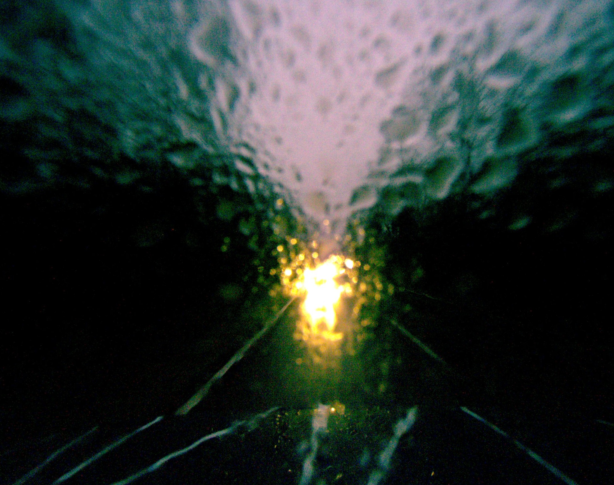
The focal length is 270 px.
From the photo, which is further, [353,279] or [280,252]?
[280,252]

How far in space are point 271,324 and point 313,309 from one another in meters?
2.76

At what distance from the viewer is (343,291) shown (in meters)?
16.5

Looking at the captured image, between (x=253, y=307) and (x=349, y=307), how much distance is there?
4383mm

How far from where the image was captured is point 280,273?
50408 millimetres

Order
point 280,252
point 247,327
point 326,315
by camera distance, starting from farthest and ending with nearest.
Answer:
point 280,252
point 326,315
point 247,327

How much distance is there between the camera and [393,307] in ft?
33.8

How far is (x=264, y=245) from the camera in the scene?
46197mm

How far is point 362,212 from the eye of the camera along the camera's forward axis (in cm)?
7173

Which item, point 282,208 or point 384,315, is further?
point 282,208

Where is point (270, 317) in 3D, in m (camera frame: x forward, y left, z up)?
(9.25, 1.27, -2.57)

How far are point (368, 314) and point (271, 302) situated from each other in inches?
255

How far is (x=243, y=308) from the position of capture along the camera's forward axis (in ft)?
40.1

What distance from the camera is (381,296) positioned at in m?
14.0

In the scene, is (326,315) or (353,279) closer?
(326,315)

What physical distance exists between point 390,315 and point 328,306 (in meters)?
3.04

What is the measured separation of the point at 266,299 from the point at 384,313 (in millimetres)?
7709

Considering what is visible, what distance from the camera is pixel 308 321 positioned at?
7.90 m

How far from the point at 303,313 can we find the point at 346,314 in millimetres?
1569

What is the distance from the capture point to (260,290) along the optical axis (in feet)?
69.3

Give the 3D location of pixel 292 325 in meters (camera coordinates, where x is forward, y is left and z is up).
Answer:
(7.54, 0.40, -2.34)

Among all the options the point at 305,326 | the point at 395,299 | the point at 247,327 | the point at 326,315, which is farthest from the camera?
the point at 395,299

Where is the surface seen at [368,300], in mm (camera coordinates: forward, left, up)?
(12383, -2844, -2654)
